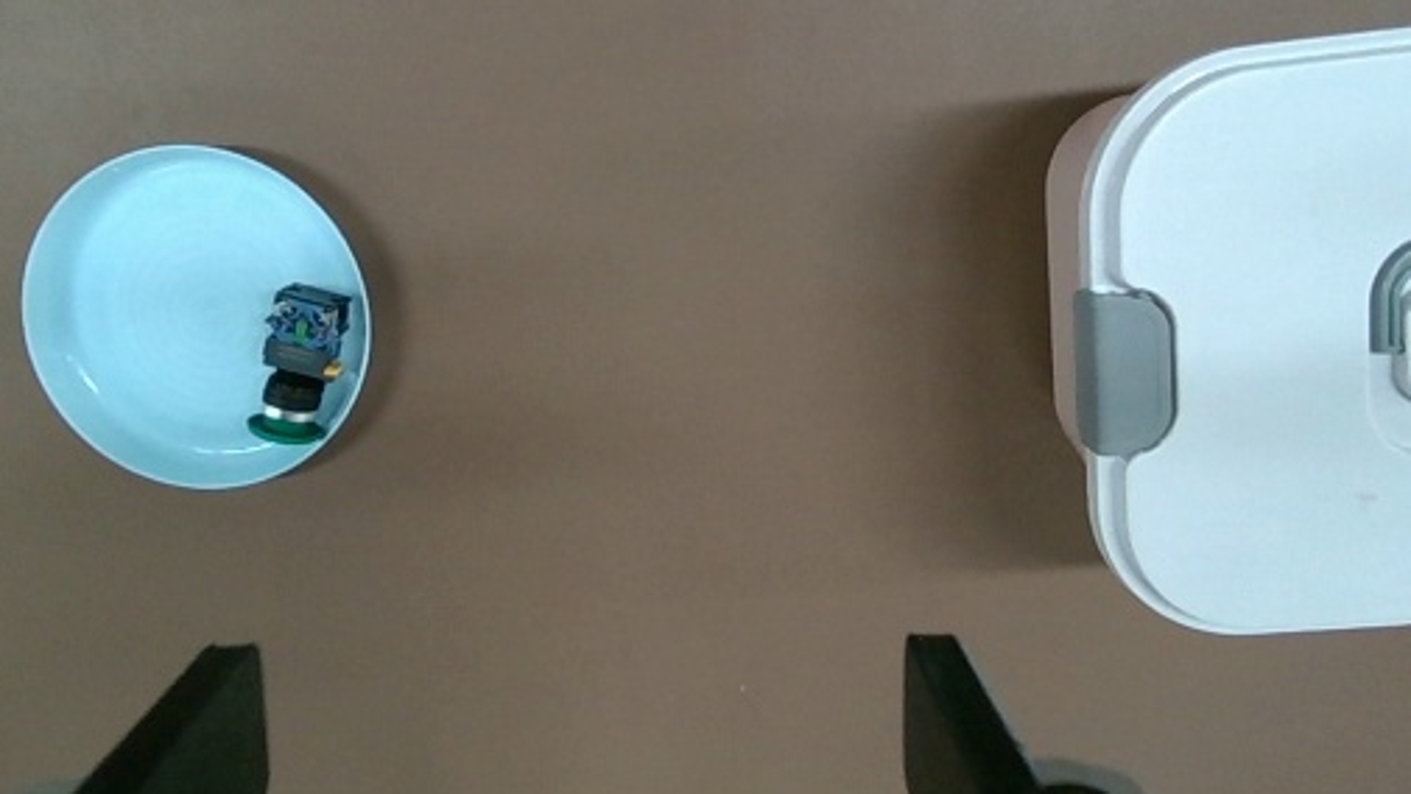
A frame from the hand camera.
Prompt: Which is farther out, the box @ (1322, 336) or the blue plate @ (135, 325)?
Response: The blue plate

